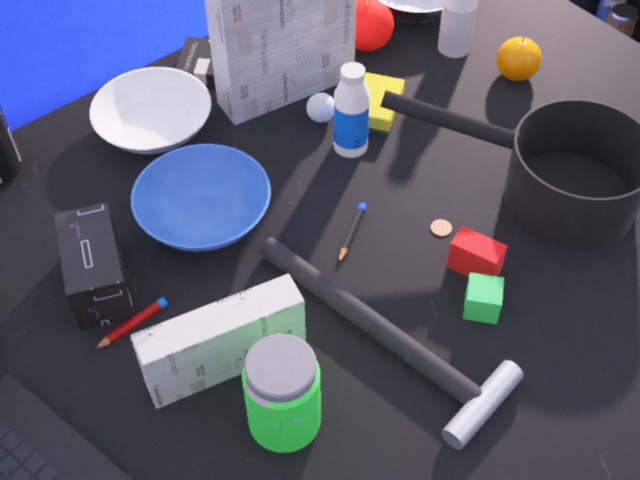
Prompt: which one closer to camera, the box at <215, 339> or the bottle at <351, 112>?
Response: The box

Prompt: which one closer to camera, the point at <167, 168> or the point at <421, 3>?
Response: The point at <167, 168>

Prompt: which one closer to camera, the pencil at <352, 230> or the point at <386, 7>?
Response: The pencil at <352, 230>

